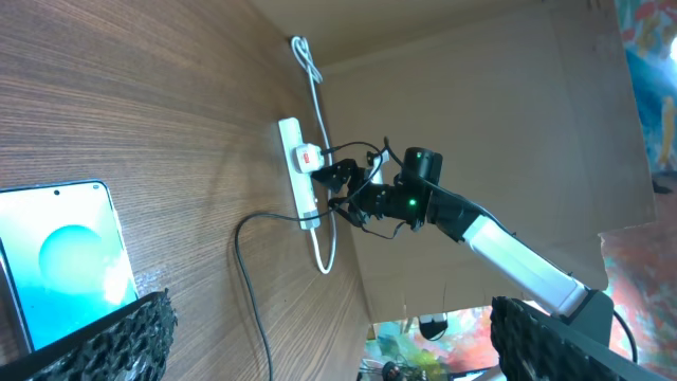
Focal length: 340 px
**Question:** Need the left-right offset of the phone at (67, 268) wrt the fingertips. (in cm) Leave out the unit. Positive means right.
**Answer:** -16.2

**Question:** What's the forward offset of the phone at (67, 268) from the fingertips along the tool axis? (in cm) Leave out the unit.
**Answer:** 9.1

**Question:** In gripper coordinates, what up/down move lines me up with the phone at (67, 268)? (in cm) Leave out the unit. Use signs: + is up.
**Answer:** -5.8

